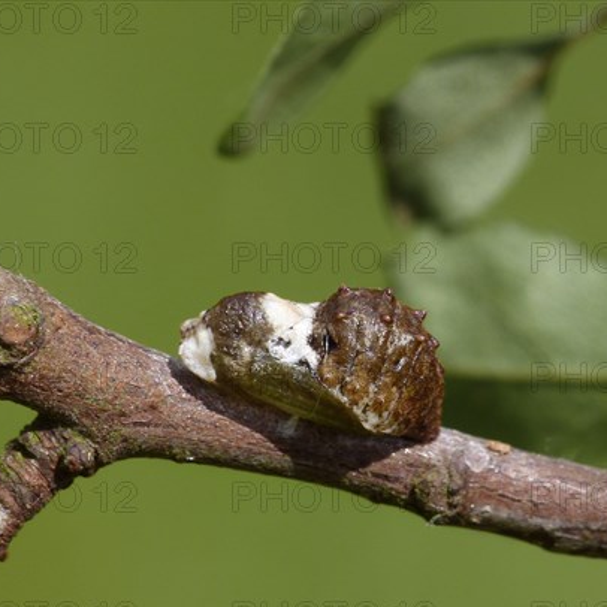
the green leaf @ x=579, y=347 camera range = 15 cm
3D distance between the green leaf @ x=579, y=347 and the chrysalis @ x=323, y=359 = 5 cm
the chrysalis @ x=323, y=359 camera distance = 10 cm
